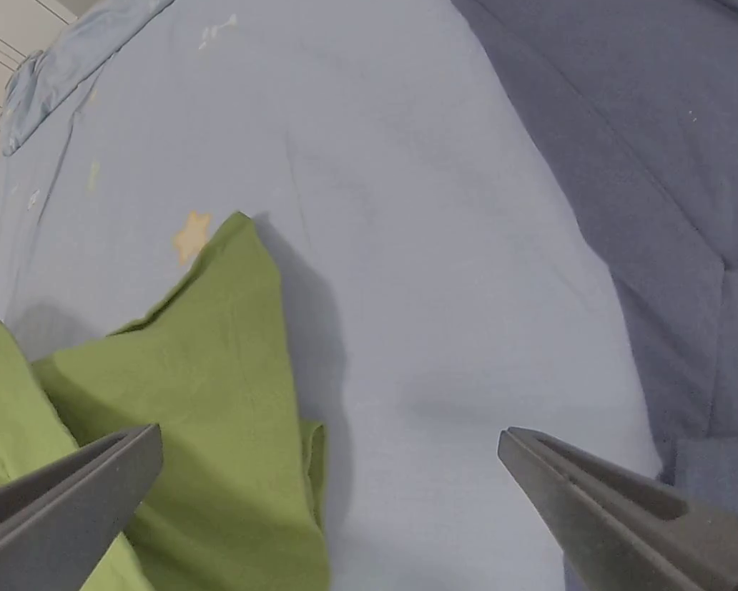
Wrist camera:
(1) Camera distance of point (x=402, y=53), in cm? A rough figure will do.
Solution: Approximately 18 centimeters.
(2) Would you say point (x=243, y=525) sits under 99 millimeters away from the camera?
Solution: no
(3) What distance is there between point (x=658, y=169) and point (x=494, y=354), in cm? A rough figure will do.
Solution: It's about 9 centimeters.
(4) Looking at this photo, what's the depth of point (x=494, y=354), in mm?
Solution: It's 127 millimeters away.
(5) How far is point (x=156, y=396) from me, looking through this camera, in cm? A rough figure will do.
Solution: Its depth is about 16 centimeters.
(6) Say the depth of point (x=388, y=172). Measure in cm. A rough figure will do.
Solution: Around 17 centimeters.
